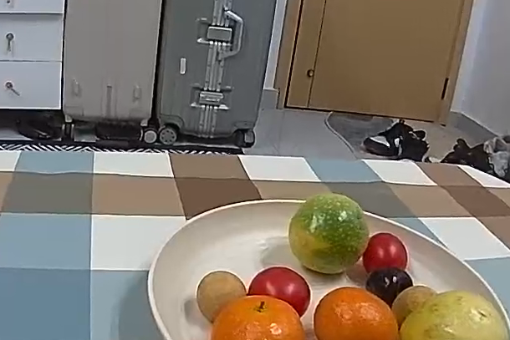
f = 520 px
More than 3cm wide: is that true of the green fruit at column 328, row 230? yep
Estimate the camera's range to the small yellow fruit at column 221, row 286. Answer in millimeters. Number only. 319
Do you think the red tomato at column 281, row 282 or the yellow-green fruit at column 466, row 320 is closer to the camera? yellow-green fruit
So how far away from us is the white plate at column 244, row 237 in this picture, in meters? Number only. 0.403
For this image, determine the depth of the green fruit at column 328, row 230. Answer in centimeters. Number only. 36.1
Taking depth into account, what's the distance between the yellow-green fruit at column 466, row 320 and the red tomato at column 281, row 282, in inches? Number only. 4.7
